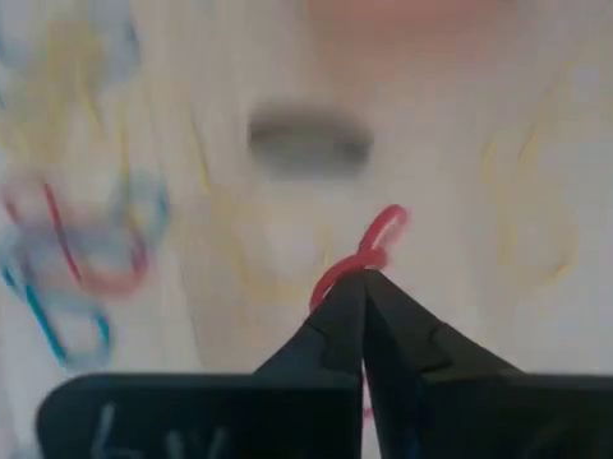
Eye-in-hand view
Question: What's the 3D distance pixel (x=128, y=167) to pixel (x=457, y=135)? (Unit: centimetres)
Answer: 17.3 cm

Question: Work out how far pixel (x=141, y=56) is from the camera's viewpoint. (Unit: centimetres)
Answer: 22.0 cm

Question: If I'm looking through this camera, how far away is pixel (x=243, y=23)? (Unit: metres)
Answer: 0.223 m

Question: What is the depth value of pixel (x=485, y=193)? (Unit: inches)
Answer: 8.5 in

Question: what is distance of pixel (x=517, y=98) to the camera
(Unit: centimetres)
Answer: 22.1 cm

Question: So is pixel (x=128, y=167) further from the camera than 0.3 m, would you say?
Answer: No

